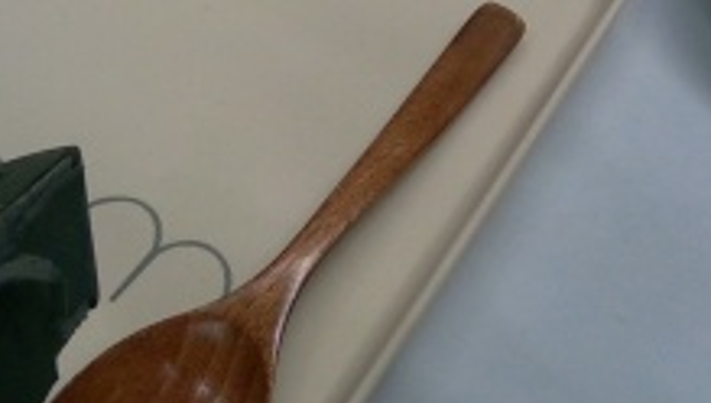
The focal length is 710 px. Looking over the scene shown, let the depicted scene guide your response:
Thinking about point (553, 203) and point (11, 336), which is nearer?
point (11, 336)

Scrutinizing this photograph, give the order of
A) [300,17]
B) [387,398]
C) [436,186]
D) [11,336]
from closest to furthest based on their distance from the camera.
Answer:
[11,336]
[387,398]
[436,186]
[300,17]

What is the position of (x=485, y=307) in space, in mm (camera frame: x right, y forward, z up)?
(32, 175, -25)

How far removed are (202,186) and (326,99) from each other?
0.04 metres

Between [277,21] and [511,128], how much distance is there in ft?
0.26

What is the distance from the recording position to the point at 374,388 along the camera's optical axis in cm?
16.6

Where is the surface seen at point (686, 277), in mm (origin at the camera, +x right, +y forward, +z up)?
(83, 178, -19)

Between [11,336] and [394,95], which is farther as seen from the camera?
[394,95]

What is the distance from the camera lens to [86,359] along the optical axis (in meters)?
0.17

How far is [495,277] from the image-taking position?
17.8cm

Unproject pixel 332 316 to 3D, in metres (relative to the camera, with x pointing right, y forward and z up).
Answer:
(-0.005, 0.169, -0.027)

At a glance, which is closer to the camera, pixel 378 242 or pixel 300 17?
pixel 378 242

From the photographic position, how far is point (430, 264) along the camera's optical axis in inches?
6.84

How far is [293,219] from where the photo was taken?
0.595 feet

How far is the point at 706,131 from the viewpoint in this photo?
0.650 ft

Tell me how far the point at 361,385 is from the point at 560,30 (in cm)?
12.3

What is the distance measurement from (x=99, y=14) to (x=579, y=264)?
6.21 inches

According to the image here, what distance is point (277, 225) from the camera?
0.592 feet

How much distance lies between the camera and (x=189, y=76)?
203 mm

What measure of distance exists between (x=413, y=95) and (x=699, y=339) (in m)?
0.09

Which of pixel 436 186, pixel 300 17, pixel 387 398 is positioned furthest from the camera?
pixel 300 17

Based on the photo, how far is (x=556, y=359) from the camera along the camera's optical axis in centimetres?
16.9

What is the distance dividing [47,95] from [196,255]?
68 mm
